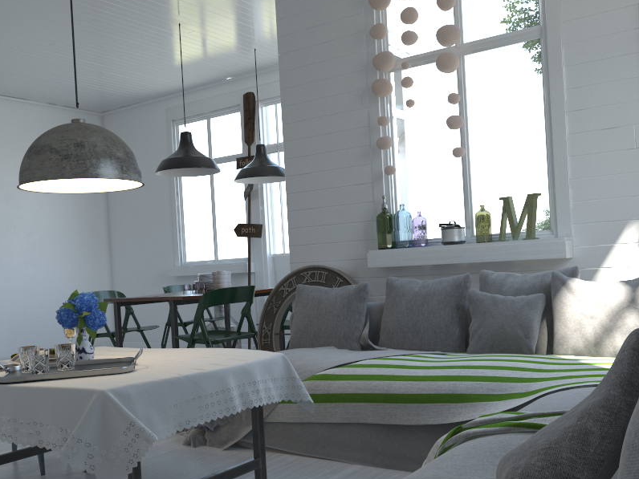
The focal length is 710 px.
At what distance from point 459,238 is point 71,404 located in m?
3.13

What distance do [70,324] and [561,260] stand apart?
3151mm

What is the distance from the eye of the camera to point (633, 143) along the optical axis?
14.9ft

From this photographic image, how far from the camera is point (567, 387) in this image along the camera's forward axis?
3320 mm

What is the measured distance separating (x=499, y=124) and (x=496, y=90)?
0.25 metres

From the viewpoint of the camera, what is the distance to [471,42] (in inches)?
205

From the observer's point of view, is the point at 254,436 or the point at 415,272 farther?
the point at 415,272

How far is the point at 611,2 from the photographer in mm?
4613

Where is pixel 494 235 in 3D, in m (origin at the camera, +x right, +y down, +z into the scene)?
(1.25, -0.03, 5.10)

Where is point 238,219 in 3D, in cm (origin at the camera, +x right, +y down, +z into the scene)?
(-110, -27, 957)

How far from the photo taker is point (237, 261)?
376 inches

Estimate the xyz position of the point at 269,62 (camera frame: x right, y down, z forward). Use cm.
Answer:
(-62, -219, 889)

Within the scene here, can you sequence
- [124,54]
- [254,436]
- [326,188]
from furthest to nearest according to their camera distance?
[124,54] → [326,188] → [254,436]

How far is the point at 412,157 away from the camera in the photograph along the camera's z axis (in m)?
5.48

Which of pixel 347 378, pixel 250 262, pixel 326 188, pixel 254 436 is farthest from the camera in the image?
pixel 250 262

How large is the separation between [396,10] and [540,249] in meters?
2.20

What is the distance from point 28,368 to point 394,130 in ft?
11.1

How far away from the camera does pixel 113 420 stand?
2.66 m

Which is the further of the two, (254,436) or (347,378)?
(347,378)

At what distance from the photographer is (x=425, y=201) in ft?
17.8

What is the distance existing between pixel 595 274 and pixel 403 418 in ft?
5.76

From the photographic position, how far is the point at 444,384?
3.76 metres
